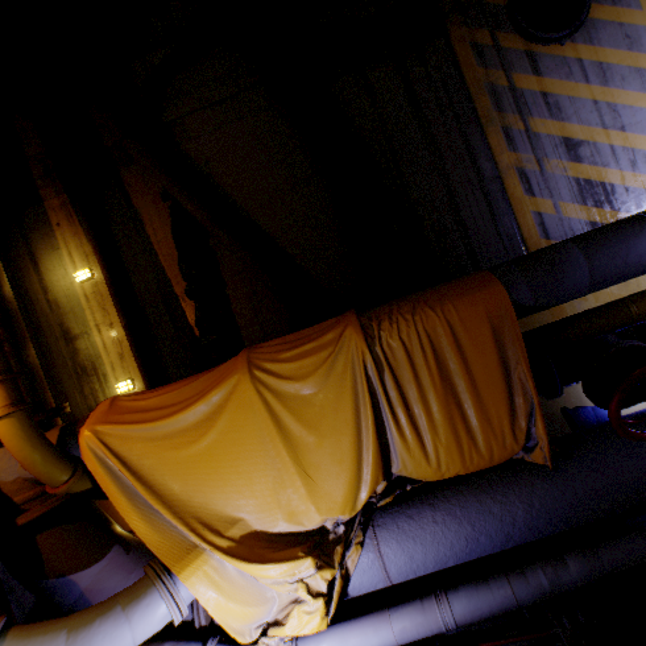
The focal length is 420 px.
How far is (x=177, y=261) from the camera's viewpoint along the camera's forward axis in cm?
484

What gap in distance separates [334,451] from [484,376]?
53.8 inches

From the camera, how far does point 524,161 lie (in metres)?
4.38

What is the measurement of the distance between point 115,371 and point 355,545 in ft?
10.9

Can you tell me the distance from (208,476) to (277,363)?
1072 millimetres

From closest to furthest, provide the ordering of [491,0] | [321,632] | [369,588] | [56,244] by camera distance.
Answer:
[321,632] → [369,588] → [491,0] → [56,244]

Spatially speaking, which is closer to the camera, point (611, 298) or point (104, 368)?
point (611, 298)

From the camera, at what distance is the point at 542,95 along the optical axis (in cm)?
430

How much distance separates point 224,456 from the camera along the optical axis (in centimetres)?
354

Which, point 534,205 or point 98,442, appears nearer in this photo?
point 98,442

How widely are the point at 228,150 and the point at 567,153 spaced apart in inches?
145

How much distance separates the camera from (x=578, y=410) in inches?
171

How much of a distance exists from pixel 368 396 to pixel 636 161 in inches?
150

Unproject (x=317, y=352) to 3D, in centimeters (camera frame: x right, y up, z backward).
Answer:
(-4, -24, -351)

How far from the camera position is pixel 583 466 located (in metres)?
3.43

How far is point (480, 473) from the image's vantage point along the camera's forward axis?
3.71 m

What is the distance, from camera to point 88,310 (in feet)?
16.4

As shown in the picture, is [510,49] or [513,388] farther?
[510,49]

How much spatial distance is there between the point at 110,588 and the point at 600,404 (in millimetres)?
4579

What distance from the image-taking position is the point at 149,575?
3194 mm

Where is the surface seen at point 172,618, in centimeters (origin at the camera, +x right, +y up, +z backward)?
(-109, -215, -322)

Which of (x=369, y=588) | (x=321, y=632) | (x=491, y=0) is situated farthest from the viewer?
(x=491, y=0)

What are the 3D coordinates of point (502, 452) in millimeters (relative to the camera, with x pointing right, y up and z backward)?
(1500, -1070, -3525)
